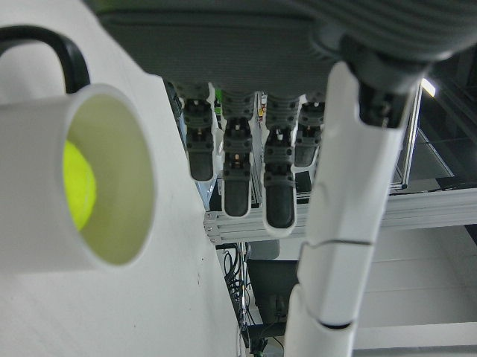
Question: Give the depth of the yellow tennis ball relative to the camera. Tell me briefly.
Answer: 16.0 cm or so.

